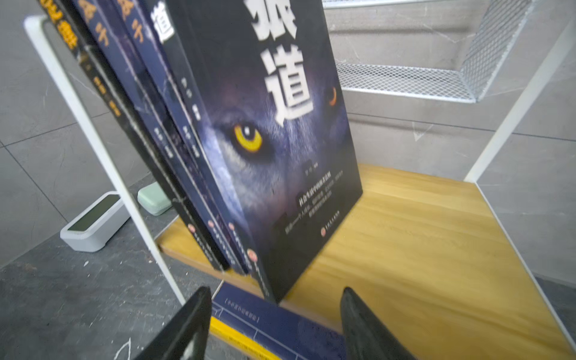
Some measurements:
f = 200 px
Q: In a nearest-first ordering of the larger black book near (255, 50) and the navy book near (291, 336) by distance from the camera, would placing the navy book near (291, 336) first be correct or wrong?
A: wrong
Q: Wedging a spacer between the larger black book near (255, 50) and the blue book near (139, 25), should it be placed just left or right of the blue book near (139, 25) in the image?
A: right
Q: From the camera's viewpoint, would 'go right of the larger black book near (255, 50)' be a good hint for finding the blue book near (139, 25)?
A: no
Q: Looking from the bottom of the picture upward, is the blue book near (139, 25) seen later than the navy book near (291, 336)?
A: yes
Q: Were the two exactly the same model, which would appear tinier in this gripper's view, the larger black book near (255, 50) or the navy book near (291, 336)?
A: the navy book
